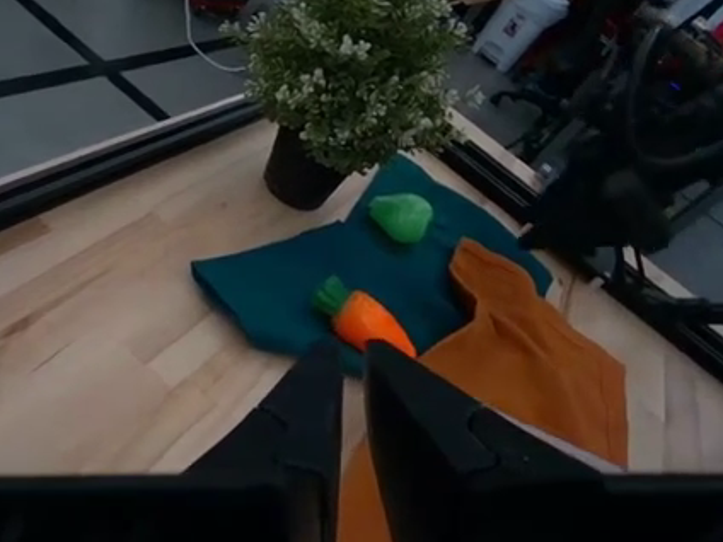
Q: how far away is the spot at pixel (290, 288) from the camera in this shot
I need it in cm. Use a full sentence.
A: The spot at pixel (290, 288) sits 43 centimetres from the camera.
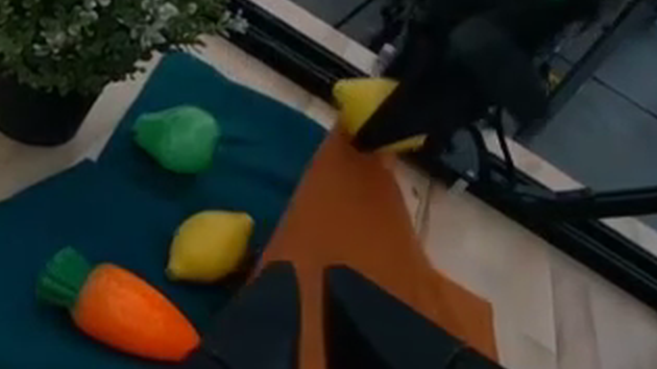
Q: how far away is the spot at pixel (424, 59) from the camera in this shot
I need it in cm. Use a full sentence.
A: The spot at pixel (424, 59) sits 40 centimetres from the camera.
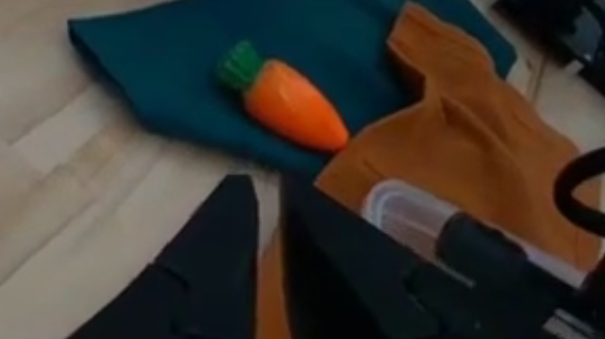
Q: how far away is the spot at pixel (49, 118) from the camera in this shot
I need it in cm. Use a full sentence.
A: The spot at pixel (49, 118) sits 35 centimetres from the camera.
